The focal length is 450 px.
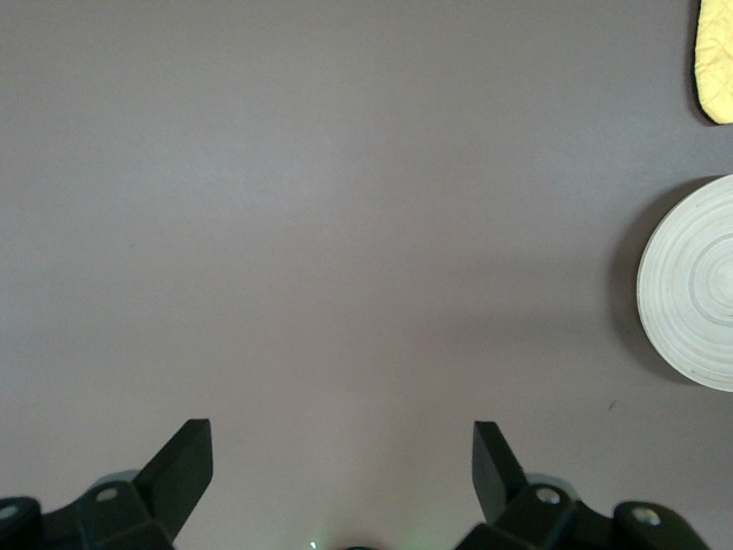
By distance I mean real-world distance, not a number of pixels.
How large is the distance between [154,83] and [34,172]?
22.5cm

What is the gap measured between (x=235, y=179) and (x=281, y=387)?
0.319 metres

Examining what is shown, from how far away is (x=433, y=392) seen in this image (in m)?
0.673

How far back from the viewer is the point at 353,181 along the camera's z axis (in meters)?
0.628

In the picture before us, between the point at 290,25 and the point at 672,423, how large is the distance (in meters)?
0.800

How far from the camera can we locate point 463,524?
705 millimetres

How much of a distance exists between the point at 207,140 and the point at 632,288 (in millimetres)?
646

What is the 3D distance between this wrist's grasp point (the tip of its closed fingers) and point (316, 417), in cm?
55.0

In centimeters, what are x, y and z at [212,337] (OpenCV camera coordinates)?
(-24.0, 8.8, 67.5)

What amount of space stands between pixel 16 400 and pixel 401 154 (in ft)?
2.359

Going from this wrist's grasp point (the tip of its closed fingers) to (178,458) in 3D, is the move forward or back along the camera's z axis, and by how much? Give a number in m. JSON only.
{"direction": "back", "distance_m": 0.040}

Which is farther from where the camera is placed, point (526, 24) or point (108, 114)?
point (108, 114)

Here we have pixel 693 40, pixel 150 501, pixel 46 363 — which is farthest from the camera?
pixel 46 363

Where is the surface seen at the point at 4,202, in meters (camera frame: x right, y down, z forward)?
(-0.547, -0.116, 0.657)

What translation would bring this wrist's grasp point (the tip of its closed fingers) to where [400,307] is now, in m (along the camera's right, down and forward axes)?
(0.055, -0.022, 0.490)

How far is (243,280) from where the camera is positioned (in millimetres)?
659

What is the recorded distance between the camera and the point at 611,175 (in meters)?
0.613

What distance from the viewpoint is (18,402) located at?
70.7cm

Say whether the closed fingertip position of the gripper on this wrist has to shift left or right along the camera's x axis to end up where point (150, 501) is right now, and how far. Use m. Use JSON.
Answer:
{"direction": "left", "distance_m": 0.046}

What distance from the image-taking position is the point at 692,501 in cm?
68.0

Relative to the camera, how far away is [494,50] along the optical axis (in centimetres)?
59.4

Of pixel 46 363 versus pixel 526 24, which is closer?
pixel 526 24

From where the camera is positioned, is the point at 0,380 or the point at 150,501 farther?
the point at 0,380

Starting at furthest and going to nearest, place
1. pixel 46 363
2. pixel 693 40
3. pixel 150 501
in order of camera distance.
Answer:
pixel 46 363
pixel 693 40
pixel 150 501

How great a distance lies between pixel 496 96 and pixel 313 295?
37.8cm

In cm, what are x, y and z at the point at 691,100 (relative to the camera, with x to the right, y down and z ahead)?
(43.3, -24.2, 59.3)

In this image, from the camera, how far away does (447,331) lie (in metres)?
0.657
